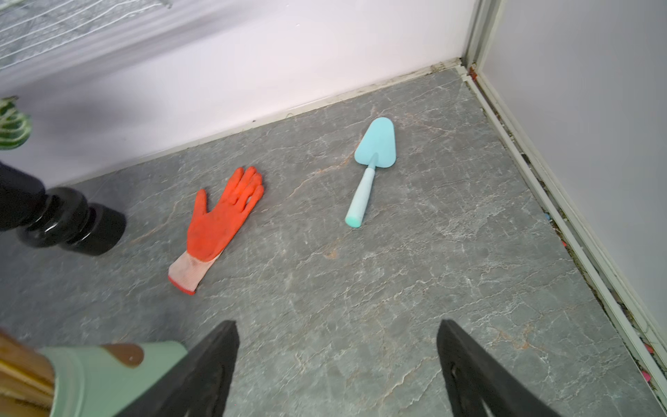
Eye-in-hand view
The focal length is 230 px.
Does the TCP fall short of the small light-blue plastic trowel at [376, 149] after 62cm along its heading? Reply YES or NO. NO
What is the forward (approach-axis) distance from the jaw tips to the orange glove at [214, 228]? Roughly 11.5in
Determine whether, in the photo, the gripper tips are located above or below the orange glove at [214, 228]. Below
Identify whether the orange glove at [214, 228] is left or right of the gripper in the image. Left
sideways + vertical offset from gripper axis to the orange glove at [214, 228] Left 8.6in / down 5.4in
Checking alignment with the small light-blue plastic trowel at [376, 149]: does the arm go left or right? Right
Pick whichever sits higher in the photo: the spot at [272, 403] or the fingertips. The fingertips
